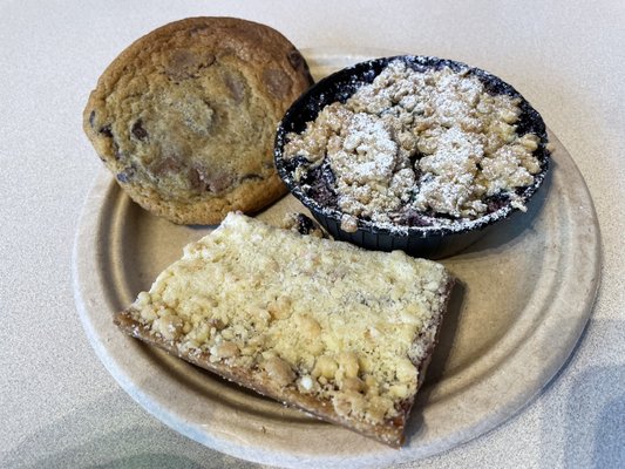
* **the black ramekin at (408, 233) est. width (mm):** 112
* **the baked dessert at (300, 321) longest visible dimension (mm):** 114
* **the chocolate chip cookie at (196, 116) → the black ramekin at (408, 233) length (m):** 0.122
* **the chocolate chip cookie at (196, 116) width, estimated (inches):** 4.0
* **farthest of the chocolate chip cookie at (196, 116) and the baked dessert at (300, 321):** chocolate chip cookie
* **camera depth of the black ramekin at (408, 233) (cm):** 33.9
